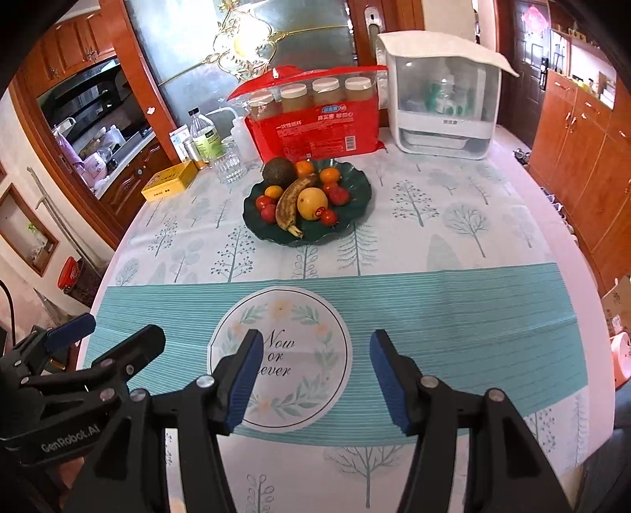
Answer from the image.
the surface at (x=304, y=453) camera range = 22.2 cm
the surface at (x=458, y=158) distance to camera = 46.3 cm
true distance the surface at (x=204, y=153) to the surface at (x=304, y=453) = 73.2 cm
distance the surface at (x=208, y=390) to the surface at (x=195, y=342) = 30.9 cm
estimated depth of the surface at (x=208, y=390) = 6.6 cm
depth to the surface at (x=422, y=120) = 39.9 cm
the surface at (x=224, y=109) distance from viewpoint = 57.9 cm
